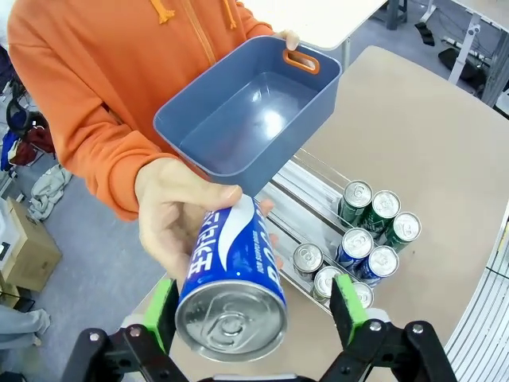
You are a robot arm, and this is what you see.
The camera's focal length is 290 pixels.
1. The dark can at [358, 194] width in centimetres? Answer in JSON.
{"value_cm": 4.5}
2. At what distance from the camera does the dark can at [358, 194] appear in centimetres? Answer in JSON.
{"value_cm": 47.8}
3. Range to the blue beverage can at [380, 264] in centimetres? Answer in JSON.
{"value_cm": 42.1}
